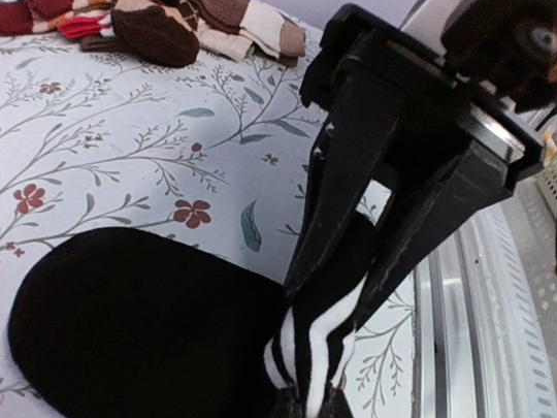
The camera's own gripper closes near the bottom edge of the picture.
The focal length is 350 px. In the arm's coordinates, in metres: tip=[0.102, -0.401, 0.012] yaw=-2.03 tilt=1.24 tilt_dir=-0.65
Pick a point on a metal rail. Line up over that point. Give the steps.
Metal rail: at (479, 374)
Where the gripper would land: (279, 415)
Offset right in the image: about 0.115 m
Offset up in the image: about 0.027 m
Image right, in the arm's axes = (cos(yaw), sin(yaw)) = (cos(-2.03), sin(-2.03)) = (-0.443, -0.896)
Image up, in the arm's axes = (-sin(yaw), cos(yaw)) = (0.896, -0.443)
Move = offset right * image right + offset up * image up = 0.115 * (-0.443, -0.896) + 0.027 * (0.896, -0.443) = (-0.027, -0.115) m
New position = tip + move = (0.102, -0.401) + (-0.027, -0.115) = (0.075, -0.516) m
Distance to move = sqrt((-0.027)^2 + (-0.115)^2) = 0.118 m
Lined up before the move (within 0.02 m)? 0.118 >= 0.02, so no
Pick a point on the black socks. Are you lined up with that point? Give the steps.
Black socks: at (139, 344)
Where the gripper would land: (279, 415)
Offset right in the image: about -0.050 m
Offset up in the image: about 0.013 m
Image right, in the arm's axes = (cos(yaw), sin(yaw)) = (cos(-2.03), sin(-2.03)) = (-0.443, -0.896)
Image up, in the arm's axes = (-sin(yaw), cos(yaw)) = (0.896, -0.443)
Move = offset right * image right + offset up * image up = -0.050 * (-0.443, -0.896) + 0.013 * (0.896, -0.443) = (0.034, 0.039) m
New position = tip + move = (0.102, -0.401) + (0.034, 0.039) = (0.136, -0.362) m
Distance to move = sqrt(0.034^2 + 0.039^2) = 0.052 m
Lined up (within 0.02 m)? 0.052 >= 0.02, so no
